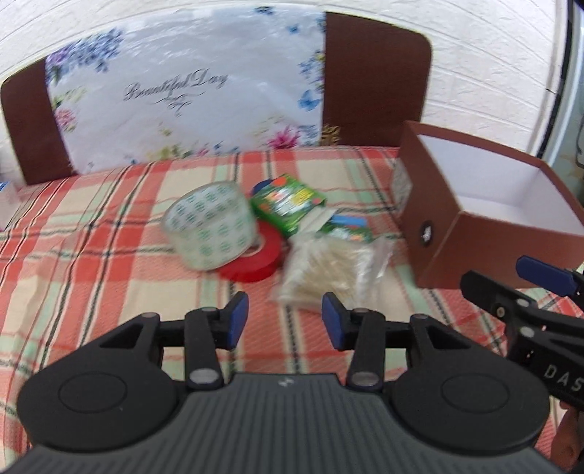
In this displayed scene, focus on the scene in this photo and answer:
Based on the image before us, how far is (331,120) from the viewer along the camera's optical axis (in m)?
0.42

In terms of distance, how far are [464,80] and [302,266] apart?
1.732ft

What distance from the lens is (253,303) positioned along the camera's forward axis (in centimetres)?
22.6

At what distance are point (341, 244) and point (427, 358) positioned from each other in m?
0.16

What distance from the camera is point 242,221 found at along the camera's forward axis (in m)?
0.23

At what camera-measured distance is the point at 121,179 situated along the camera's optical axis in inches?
14.47

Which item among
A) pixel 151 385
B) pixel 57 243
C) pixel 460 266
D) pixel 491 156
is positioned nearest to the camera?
pixel 151 385

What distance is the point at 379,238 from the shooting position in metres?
0.23

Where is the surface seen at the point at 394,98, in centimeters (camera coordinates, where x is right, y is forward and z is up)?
(19.2, 40.5, 23.8)

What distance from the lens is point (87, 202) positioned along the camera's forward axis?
32.5 cm

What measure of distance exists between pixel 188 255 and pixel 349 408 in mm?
203

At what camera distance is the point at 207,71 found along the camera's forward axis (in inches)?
13.35

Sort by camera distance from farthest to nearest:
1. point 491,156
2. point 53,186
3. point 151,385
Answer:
point 53,186
point 491,156
point 151,385

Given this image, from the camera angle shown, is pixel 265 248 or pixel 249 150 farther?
pixel 249 150

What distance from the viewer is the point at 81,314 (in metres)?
0.20

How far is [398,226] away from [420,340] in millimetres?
253

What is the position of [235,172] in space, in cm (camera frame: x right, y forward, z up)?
(-6.8, 37.2, 8.7)

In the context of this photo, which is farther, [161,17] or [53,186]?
[53,186]

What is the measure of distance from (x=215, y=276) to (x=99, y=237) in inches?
6.41

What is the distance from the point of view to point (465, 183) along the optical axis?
33.5cm

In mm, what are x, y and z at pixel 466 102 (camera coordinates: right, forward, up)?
(390, 436, 284)

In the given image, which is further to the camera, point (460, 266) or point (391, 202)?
point (391, 202)

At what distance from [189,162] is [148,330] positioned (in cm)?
36.7
